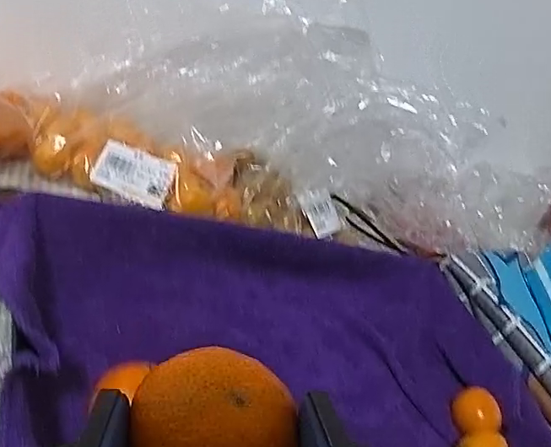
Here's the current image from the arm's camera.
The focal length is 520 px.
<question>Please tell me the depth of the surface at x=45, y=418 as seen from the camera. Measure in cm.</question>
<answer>From where the picture was taken, the surface at x=45, y=418 is about 18.4 cm away.</answer>
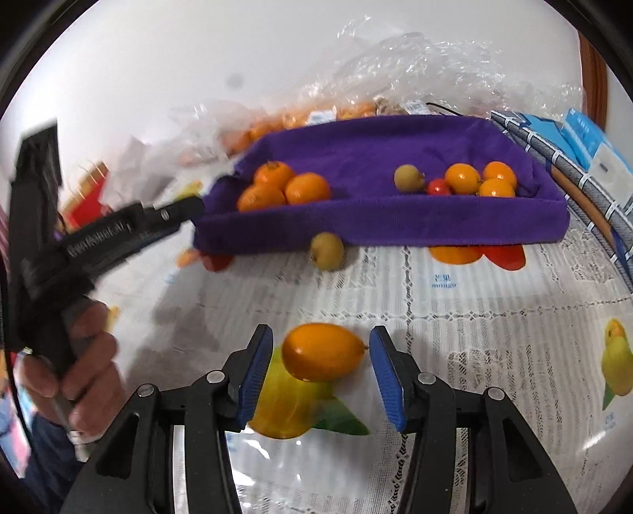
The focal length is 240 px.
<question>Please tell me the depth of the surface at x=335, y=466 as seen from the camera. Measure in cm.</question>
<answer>From where the picture was taken, the surface at x=335, y=466 is about 9.0 cm away.</answer>
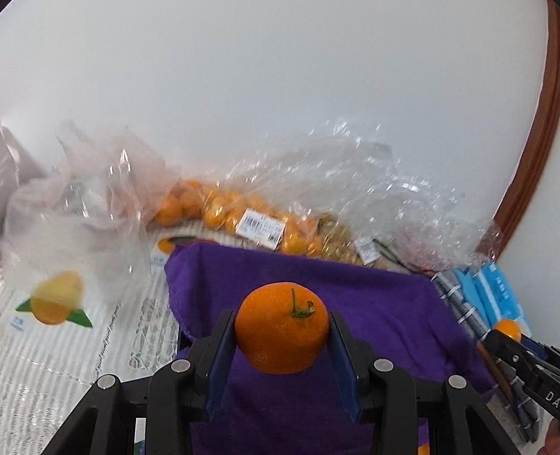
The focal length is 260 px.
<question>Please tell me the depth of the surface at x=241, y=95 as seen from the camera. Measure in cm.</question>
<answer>From where the picture was taken, the surface at x=241, y=95 is about 34.6 cm away.</answer>
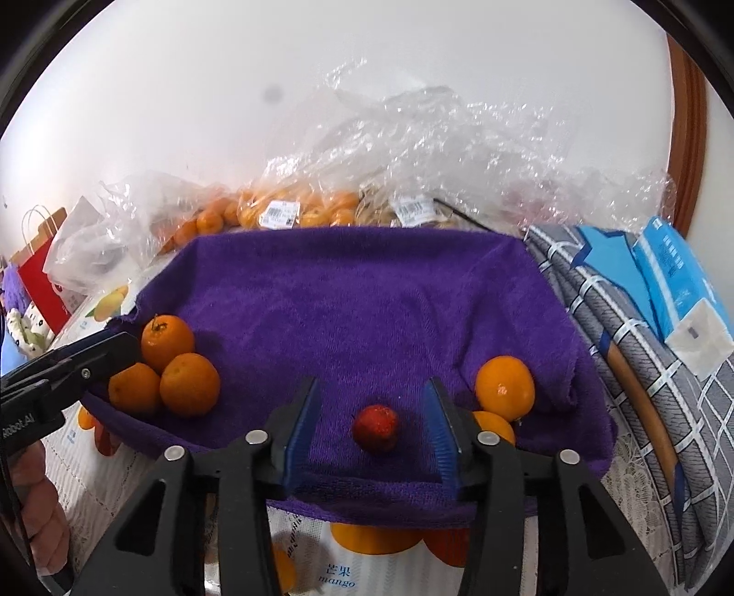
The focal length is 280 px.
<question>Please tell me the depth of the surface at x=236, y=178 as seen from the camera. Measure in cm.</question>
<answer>From where the picture was taken, the surface at x=236, y=178 is about 38.2 cm away.</answer>
